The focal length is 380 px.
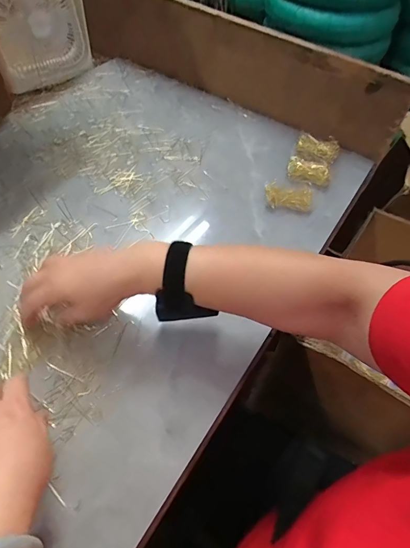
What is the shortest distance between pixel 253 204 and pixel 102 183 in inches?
9.41

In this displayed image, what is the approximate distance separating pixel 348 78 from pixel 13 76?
628mm

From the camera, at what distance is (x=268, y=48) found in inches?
25.33

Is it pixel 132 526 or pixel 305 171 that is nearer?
pixel 132 526

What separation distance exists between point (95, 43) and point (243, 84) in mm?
388

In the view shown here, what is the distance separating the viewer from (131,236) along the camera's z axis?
529mm

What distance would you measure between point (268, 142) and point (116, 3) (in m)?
0.446

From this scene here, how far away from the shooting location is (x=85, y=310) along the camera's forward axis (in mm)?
375

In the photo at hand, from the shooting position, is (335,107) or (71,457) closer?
(71,457)

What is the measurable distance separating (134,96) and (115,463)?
0.673m

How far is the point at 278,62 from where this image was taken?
651 mm

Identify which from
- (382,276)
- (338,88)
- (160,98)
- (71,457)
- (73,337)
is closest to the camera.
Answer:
(382,276)

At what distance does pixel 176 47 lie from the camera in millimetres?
774

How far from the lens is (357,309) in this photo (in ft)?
1.003

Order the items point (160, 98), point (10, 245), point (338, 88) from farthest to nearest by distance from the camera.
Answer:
point (160, 98), point (338, 88), point (10, 245)

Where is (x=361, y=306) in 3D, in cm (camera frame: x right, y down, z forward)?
(12.7, 2.6, 30.4)

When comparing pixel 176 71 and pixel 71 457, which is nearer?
pixel 71 457

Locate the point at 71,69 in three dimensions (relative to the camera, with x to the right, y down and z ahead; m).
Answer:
(-0.289, -0.442, 0.814)

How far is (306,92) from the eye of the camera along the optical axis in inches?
26.33

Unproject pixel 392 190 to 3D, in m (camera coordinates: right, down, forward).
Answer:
(0.408, -0.182, 0.812)

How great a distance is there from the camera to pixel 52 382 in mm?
397

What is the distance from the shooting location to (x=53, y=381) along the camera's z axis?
397mm

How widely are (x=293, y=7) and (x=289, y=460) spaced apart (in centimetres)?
142.1
